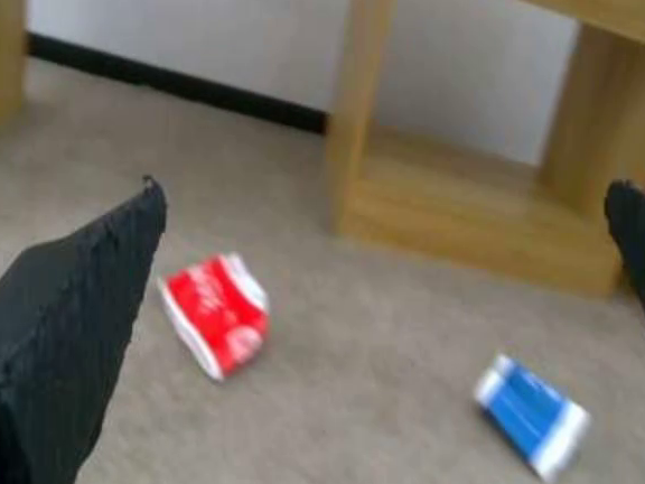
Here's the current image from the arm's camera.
### How much distance lies between the surface at (530, 244) and the surface at (102, 89), point to point?
Approximately 97.7 centimeters.

### Please estimate how far the surface at (155, 14) lies from the surface at (26, 219).
They're about 64.9 centimeters apart.

### How far does the camera sit from the surface at (364, 81)?
92.7 centimeters from the camera.

### Is it the case that the surface at (26, 219) is closer to the camera than the surface at (530, 244)?
yes

### depth of the surface at (300, 173)
About 119.1 centimeters.

### i need the depth for the surface at (155, 14)
132.2 centimeters or so.

